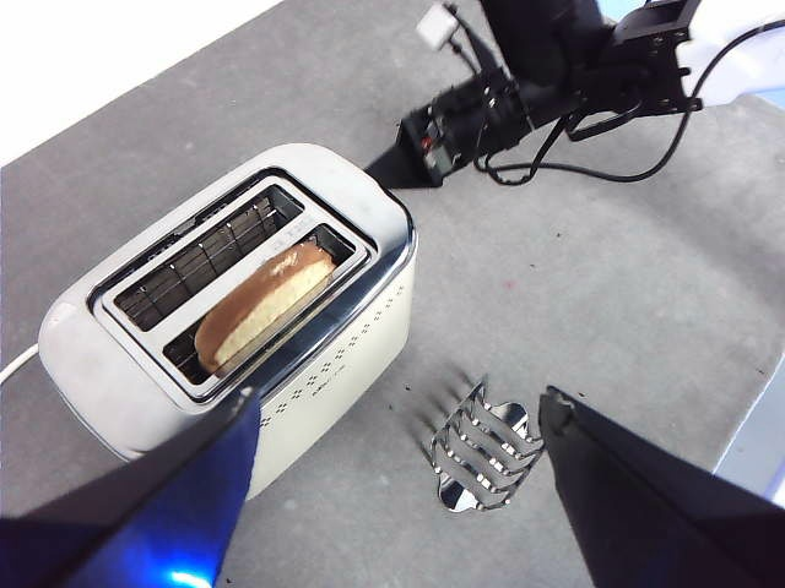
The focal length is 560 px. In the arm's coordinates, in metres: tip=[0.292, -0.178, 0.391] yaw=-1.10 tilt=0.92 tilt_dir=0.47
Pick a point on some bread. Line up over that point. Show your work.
Bread: at (274, 288)
Going straight down, the gripper lands at: (407, 578)
Gap right in the picture ≈ -0.076 m
Gap up in the picture ≈ 0.129 m
Picture right, in the arm's axes = (cos(yaw), sin(yaw)) = (cos(-1.10), sin(-1.10)) = (0.454, -0.891)
Picture up, in the arm's axes = (-sin(yaw), cos(yaw)) = (0.891, 0.454)
Move = gap right · picture right + gap up · picture up = -0.076 · (0.454, -0.891) + 0.129 · (0.891, 0.454) = (0.080, 0.126) m
Target = tip + move = (0.292, -0.178) + (0.080, 0.126) = (0.372, -0.052) m
Length of the move = √(0.080² + 0.126²) = 0.149 m
Already lined up (within 0.02 m)? 0.149 ≥ 0.02, so no
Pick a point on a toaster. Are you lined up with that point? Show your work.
Toaster: at (115, 337)
Going straight down, the gripper lands at: (407, 578)
Gap right in the picture ≈ -0.181 m
Gap up in the picture ≈ 0.118 m
Picture right, in the arm's axes = (cos(yaw), sin(yaw)) = (cos(-1.10), sin(-1.10)) = (0.454, -0.891)
Picture up, in the arm's axes = (-sin(yaw), cos(yaw)) = (0.891, 0.454)
Move = gap right · picture right + gap up · picture up = -0.181 · (0.454, -0.891) + 0.118 · (0.891, 0.454) = (0.023, 0.215) m
Target = tip + move = (0.292, -0.178) + (0.023, 0.215) = (0.315, 0.037) m
Length of the move = √(0.023² + 0.215²) = 0.216 m
Lined up (within 0.02 m)? 0.216 ≥ 0.02, so no
